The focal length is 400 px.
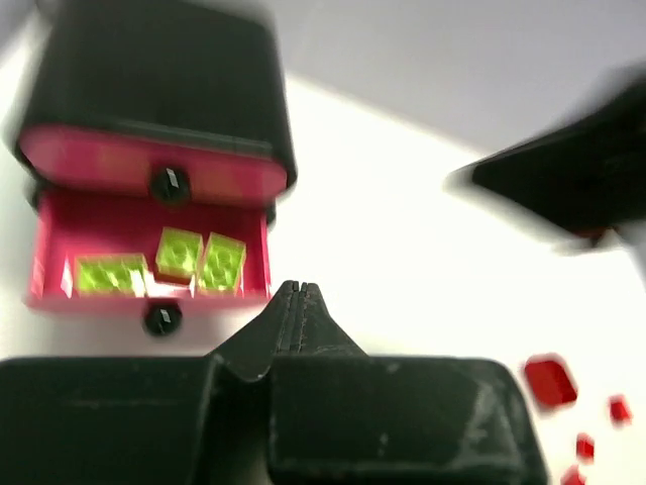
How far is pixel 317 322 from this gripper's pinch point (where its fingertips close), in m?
0.048

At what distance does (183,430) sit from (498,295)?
24.41 inches

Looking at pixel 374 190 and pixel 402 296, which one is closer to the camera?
pixel 402 296

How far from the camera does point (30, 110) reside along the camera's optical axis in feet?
0.796

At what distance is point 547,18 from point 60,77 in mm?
608

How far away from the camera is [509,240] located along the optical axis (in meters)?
0.661

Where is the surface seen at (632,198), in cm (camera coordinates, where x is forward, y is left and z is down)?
(20.5, -16.6, -2.5)

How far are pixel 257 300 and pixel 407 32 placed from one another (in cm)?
46.6

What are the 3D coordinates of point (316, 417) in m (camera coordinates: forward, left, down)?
(0.031, 0.000, 0.014)

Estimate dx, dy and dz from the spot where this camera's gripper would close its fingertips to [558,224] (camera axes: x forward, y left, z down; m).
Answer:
(0.088, -0.152, -0.030)

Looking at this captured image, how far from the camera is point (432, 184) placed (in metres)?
0.658

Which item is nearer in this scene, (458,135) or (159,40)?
(159,40)

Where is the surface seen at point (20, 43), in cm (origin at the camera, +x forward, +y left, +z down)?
(48.7, 36.6, -25.1)

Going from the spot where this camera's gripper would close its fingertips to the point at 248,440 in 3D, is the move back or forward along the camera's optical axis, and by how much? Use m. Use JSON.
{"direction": "back", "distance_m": 0.092}

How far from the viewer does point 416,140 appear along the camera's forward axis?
0.701 m

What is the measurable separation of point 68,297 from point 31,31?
442mm

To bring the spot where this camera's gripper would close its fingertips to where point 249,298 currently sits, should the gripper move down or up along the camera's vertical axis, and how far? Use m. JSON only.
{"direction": "down", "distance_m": 0.027}

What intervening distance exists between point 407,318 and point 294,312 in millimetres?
413

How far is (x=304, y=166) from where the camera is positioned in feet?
1.846

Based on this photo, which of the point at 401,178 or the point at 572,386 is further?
the point at 401,178

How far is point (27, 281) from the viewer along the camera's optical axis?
1.160 feet

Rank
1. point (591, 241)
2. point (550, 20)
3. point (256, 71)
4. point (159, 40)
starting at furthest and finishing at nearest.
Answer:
point (550, 20) → point (256, 71) → point (159, 40) → point (591, 241)

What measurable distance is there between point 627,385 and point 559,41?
1.712 ft

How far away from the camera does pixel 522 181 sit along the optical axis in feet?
0.804

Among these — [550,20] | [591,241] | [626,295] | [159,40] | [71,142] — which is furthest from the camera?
[626,295]

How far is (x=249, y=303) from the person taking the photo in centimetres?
34.0

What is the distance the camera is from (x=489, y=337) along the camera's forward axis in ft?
1.750
